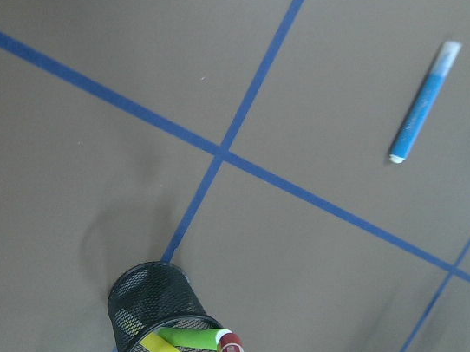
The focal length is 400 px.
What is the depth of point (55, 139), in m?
0.346
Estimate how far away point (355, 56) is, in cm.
44.5
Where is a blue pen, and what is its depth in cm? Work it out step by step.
Position in the image: (425, 101)
Edges: (394, 162), (454, 42)
Apparent span = √((454 - 394)² + (162 - 42)²) = 134 px
Physical span ≈ 16.2 cm
Depth = focal length × physical span / apparent span = 400 × 16.2 / 134 = 48.4 cm
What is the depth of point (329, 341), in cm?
53.7
